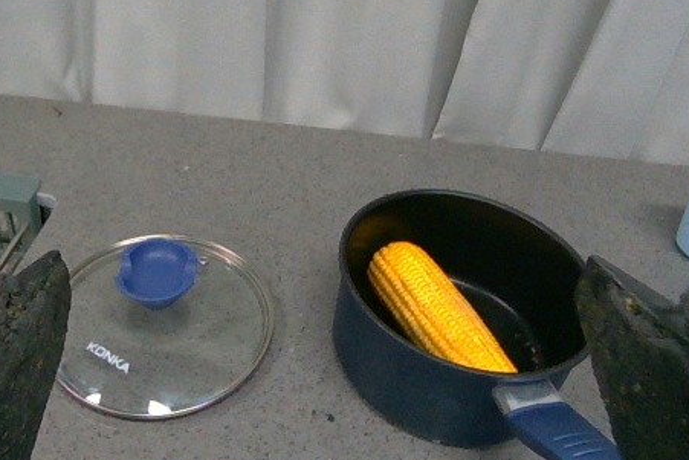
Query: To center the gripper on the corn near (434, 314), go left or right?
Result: Going by the photo, right.
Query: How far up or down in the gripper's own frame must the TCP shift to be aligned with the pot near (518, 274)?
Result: The up/down offset of the pot near (518, 274) from the tool axis, in gripper coordinates, is 23.7 centimeters down.
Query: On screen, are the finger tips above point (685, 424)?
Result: Yes.
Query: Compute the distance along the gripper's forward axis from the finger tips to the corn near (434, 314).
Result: The corn near (434, 314): 22.4 centimeters.
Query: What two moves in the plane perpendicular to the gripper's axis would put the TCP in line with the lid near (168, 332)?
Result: In the end effector's frame, pointing the fingers straight at the lid near (168, 332) calls for a shift of 7.9 centimeters to the left and 26.8 centimeters down.
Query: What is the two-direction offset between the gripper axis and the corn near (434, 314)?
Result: It's 10.6 centimeters to the right and 22.6 centimeters down in the gripper's frame.
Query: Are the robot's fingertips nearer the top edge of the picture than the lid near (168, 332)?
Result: Yes.
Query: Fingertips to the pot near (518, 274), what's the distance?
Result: Distance is 41.0 centimeters.
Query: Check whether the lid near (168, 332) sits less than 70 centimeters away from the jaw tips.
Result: Yes
